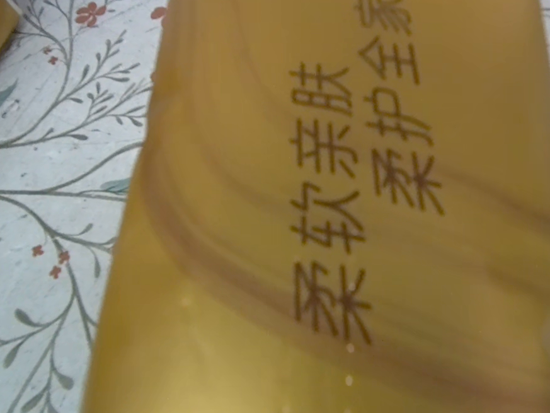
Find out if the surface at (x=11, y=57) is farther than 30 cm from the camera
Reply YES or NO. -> NO
